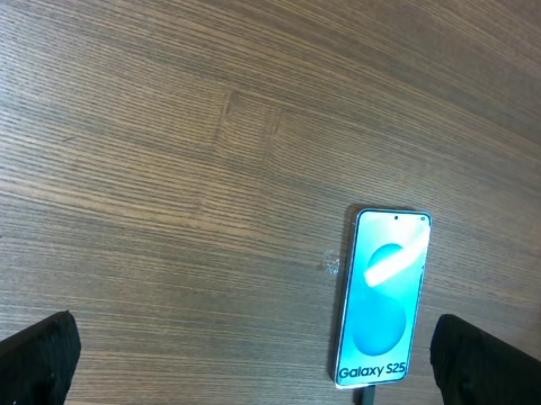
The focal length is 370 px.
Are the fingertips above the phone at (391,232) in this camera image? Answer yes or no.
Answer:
No
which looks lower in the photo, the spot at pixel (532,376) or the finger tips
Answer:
The spot at pixel (532,376)
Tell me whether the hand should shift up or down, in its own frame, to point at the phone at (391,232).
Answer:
Down
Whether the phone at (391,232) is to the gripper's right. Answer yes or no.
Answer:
Yes
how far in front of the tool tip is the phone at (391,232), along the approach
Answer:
175 mm
